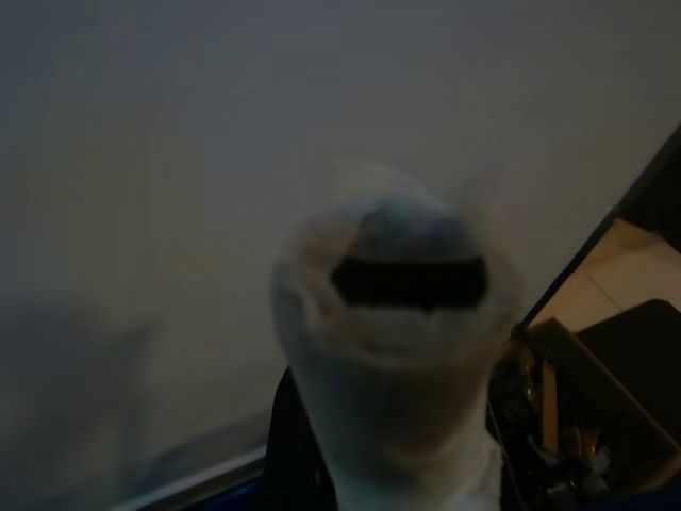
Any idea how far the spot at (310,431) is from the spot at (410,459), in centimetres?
1.7 cm.

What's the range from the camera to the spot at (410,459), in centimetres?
6.8 cm.

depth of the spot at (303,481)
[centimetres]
6.7 cm.

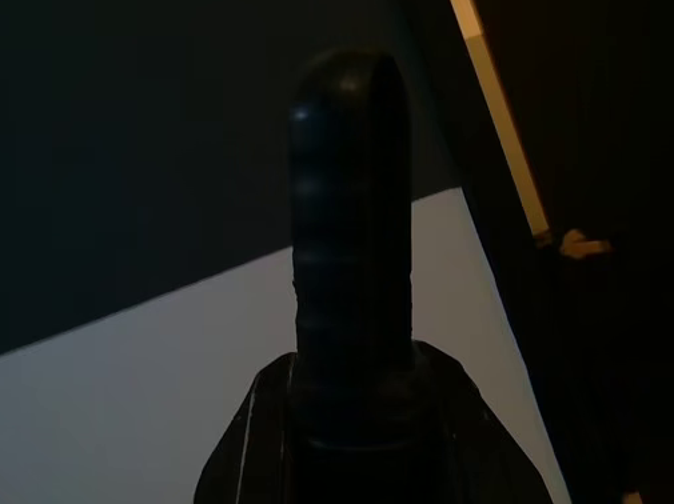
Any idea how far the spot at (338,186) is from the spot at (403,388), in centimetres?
2.9 cm.

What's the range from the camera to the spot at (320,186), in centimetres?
6.7 cm.

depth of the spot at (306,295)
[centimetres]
7.0 cm.

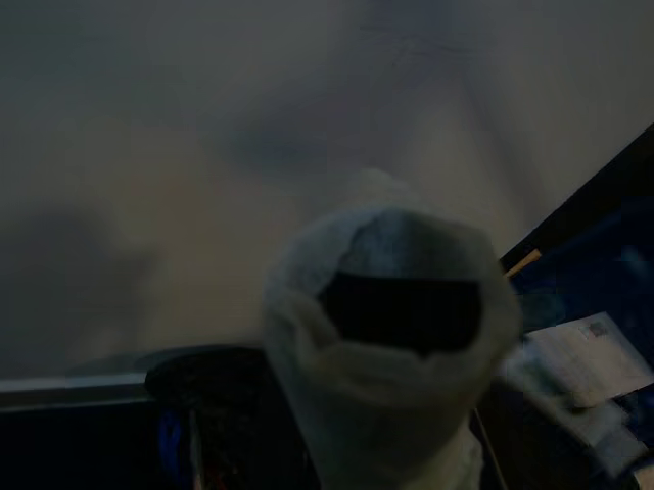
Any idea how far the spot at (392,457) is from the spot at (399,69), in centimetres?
20.5 cm.

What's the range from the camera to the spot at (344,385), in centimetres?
6.9 cm.

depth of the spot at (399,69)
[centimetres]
22.5 cm.

